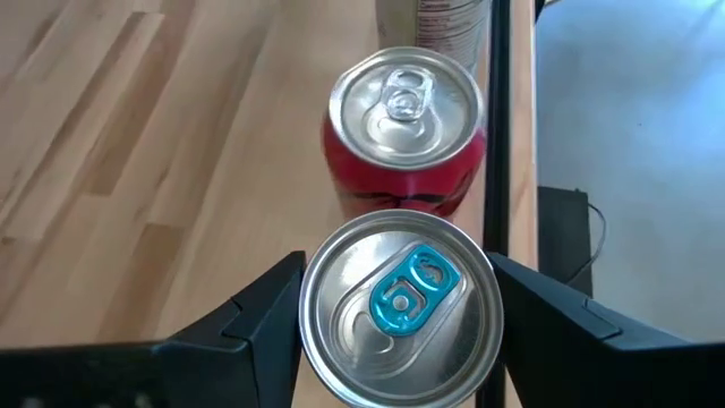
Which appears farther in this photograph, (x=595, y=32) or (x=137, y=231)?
(x=595, y=32)

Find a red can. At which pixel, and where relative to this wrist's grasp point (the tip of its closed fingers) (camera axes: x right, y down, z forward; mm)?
[404, 120], offset (3, -49, 25)

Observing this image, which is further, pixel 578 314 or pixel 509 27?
pixel 509 27

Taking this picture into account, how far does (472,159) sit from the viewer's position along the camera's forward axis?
135 millimetres

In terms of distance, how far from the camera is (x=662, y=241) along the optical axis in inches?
44.29

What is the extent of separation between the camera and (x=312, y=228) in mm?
256

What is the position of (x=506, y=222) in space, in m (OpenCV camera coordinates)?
(0.104, 0.013, 0.276)

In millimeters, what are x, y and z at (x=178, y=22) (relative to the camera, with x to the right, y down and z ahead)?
(-218, -210, 419)

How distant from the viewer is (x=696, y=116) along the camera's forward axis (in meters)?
1.303

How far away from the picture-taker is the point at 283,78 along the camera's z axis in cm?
31.2

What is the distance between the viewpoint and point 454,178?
5.30 inches

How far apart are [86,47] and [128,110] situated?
0.394ft

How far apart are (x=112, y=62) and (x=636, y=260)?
1341 mm

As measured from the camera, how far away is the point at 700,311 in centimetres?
103.7

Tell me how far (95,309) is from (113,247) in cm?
5.1

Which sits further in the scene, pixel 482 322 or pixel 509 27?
pixel 509 27

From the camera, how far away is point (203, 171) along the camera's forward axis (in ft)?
1.094

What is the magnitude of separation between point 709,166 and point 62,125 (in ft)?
5.514
